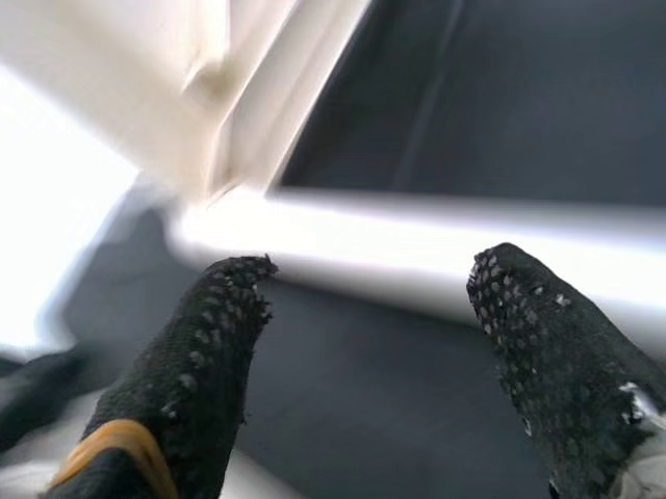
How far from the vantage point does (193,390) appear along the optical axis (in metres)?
0.061

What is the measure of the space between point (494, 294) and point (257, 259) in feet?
0.172

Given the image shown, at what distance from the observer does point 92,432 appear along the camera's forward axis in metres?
0.055

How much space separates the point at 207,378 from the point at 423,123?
8.09 inches

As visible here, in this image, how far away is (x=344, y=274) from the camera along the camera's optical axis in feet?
0.666

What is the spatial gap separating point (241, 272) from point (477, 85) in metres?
0.191

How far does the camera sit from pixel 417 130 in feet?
0.771

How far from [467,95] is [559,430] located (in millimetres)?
197

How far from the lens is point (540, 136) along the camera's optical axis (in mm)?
185

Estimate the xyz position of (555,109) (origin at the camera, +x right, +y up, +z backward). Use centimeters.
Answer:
(9.9, 6.0, -18.7)

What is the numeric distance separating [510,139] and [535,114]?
1.6 cm

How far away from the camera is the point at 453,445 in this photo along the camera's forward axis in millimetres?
142

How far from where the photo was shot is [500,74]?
0.219 metres

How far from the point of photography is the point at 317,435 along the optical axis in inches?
7.02

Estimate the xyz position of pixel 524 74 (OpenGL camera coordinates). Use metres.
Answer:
(0.095, 0.085, -0.208)

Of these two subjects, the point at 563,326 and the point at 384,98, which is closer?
the point at 563,326

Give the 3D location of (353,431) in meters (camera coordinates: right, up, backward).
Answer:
(0.008, -0.075, -0.169)

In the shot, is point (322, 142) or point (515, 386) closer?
point (515, 386)

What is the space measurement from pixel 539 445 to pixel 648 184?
118 mm

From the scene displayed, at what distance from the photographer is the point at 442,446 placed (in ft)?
0.473

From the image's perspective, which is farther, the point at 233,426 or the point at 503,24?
the point at 503,24
